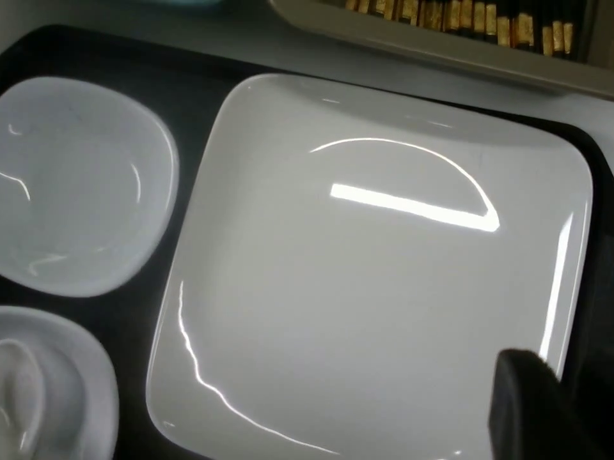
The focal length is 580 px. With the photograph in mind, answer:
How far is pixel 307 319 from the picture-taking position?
0.356 m

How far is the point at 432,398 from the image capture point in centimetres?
34.6

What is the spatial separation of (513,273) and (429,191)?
0.072m

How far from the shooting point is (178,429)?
35.0 cm

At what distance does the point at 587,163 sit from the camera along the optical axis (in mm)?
351

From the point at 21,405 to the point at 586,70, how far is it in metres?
0.372

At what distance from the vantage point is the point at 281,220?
364mm

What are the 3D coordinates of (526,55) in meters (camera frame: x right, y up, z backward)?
(0.110, 0.087, -0.286)

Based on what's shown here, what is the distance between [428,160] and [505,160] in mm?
48

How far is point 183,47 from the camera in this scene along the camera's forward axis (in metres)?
0.386

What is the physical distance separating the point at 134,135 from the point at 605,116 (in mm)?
297

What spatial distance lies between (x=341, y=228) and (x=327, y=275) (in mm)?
31

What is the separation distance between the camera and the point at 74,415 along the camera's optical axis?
0.360 metres

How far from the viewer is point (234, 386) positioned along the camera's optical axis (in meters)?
0.354

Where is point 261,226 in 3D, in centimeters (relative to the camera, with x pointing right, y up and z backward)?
(-2.8, 0.2, -36.4)

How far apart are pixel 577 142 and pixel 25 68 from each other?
0.352 meters

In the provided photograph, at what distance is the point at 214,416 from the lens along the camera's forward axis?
0.352 metres

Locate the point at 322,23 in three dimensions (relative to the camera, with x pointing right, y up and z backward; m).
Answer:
(0.008, 0.102, -0.289)
